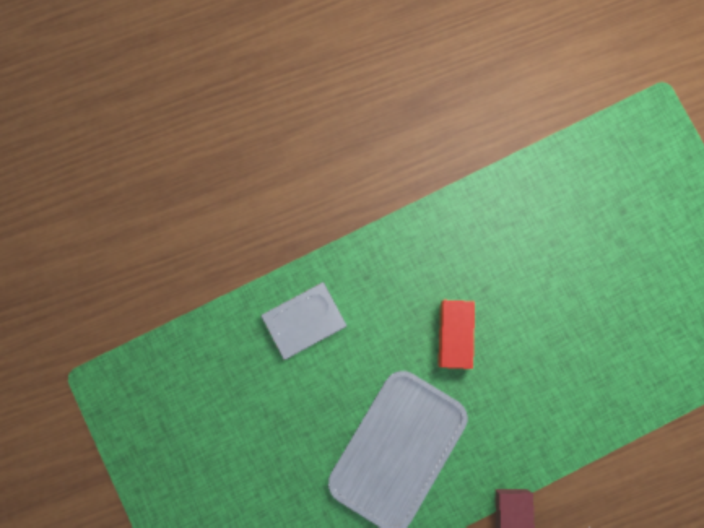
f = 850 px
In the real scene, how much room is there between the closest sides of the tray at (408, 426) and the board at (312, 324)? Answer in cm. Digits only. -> 6.5
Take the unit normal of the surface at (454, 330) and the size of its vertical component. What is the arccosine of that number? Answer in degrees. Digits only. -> 0
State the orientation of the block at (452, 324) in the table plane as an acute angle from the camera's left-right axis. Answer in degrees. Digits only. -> 87
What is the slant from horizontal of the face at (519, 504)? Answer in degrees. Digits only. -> 0
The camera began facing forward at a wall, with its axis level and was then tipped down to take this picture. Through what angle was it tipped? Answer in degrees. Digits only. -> 84
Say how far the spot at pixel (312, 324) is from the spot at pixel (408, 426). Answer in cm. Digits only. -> 13.9
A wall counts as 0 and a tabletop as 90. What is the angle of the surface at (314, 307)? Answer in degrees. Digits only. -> 89
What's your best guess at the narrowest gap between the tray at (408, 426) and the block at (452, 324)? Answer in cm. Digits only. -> 2.0
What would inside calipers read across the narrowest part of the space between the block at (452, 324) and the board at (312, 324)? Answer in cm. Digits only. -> 9.3
